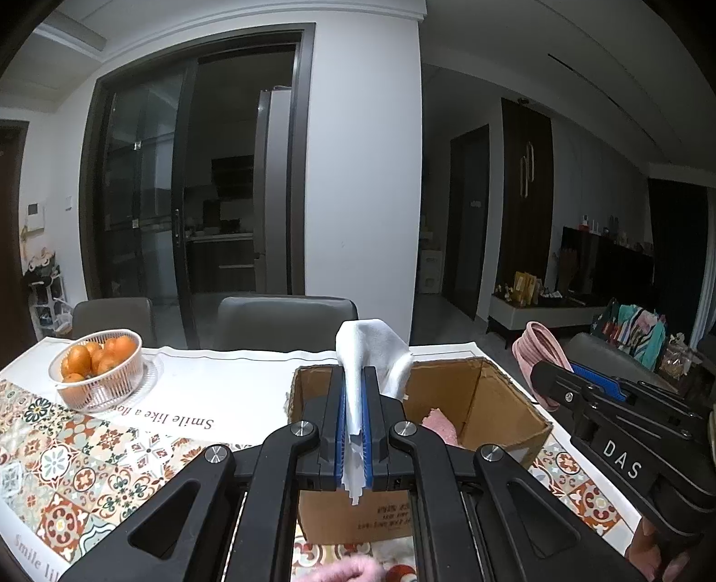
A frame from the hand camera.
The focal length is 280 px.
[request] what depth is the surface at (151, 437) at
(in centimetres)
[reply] Estimated at 30.2 cm.
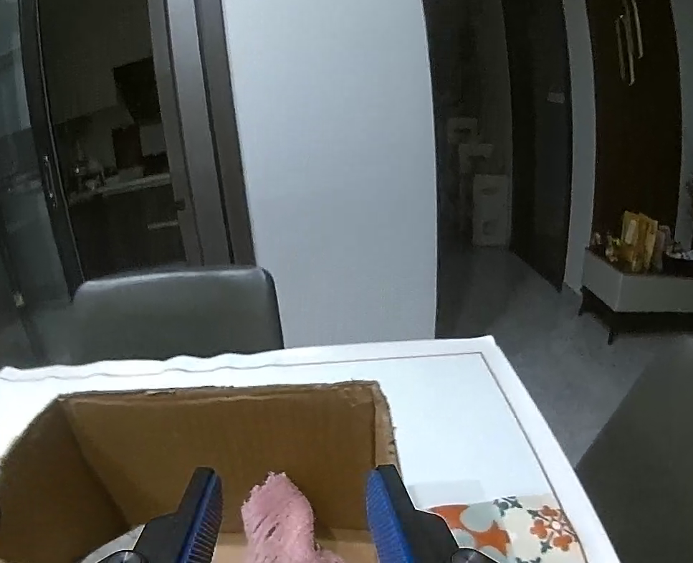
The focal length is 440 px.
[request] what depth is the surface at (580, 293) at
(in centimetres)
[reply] Estimated at 232.2 cm.
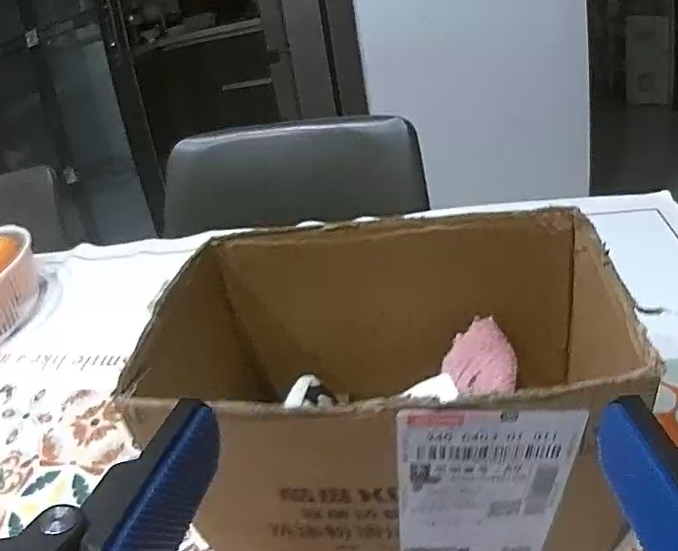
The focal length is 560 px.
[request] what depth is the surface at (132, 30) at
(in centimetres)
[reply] Estimated at 343.6 cm.
